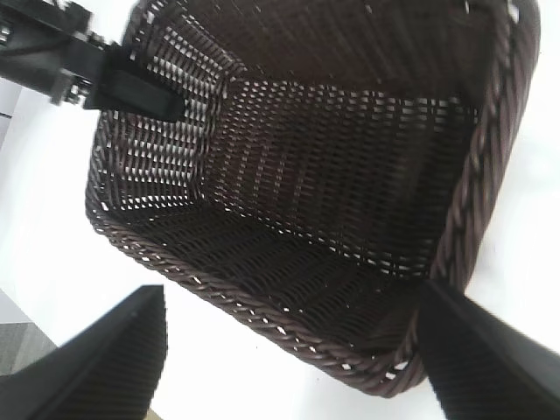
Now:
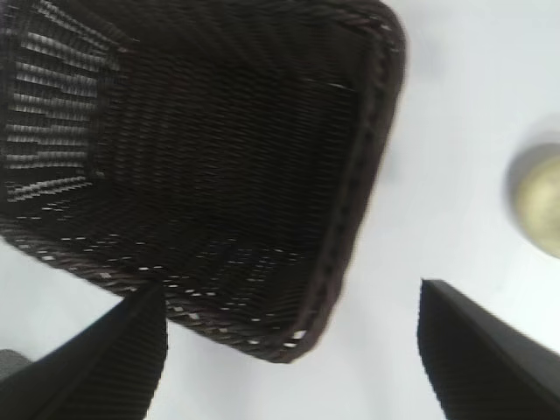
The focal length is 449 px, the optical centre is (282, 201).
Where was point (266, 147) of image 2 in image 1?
[368, 167]
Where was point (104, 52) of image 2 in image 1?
[215, 80]
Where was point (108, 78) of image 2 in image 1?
[216, 104]
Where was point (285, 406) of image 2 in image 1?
out of view
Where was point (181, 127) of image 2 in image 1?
[282, 148]
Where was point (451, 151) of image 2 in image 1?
out of view
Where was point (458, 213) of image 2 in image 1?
out of view
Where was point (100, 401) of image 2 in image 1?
on the gripper
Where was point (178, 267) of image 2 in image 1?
[269, 281]
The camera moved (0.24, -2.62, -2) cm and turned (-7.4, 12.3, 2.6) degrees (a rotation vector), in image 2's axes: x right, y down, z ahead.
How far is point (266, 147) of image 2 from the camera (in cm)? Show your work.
Match in image 1: (368, 167)
Lens distortion: small
Without the rotation = (368, 167) rotated by (7.4, -12.3, -2.6) degrees = (268, 107)
Shift in y = 107 - 147 = -40 px
Pixels from centre = 107 - 201 = -94 px
Depth = (focal length * move down - pixels from centre * move ahead) / shift = (449 * (-2.62) - (-94) * (-2)) / (-40) = (-1176.38 - 188) / (-40) = -1364.38 / (-40) = 34.1 cm
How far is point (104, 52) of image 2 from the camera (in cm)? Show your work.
Match in image 1: (215, 80)
Lens distortion: small
Without the rotation = (215, 80) rotated by (7.4, -12.3, -2.6) degrees = (98, 11)
Shift in y = 11 - 52 = -41 px
Pixels from centre = 11 - 201 = -190 px
Depth = (focal length * move down - pixels from centre * move ahead) / shift = (449 * (-2.62) - (-190) * (-2)) / (-41) = (-1176.38 - 380) / (-41) = -1556.38 / (-41) = 38.0 cm
